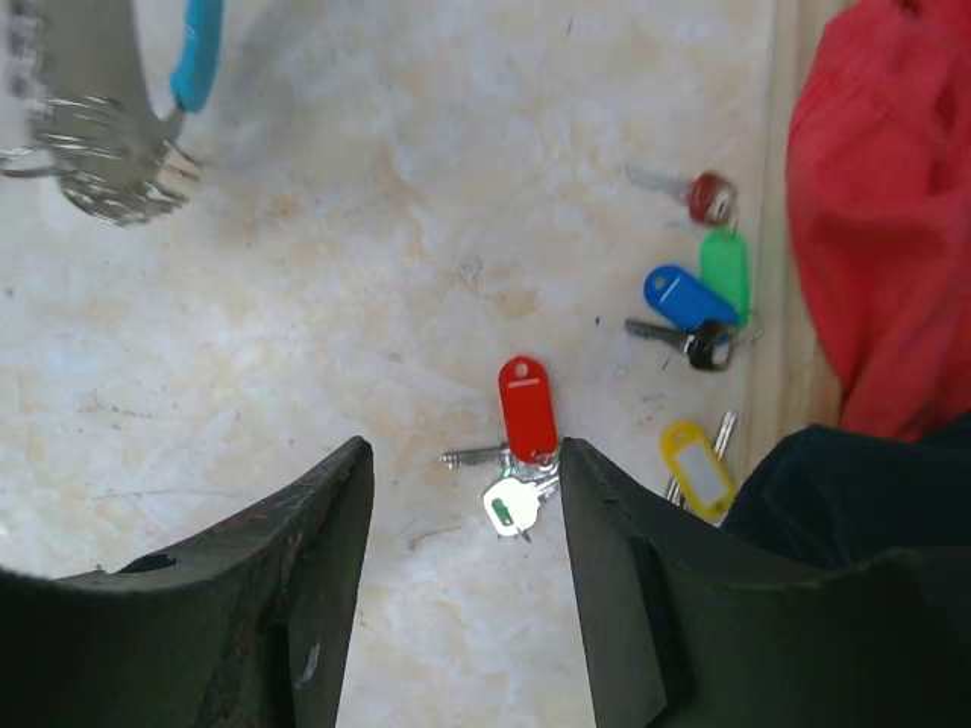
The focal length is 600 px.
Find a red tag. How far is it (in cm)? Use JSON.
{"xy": [524, 382], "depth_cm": 26.9}
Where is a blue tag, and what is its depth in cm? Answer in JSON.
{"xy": [675, 294], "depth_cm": 26.8}
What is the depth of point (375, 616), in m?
0.274
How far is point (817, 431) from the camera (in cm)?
14.5
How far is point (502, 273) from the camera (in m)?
0.269
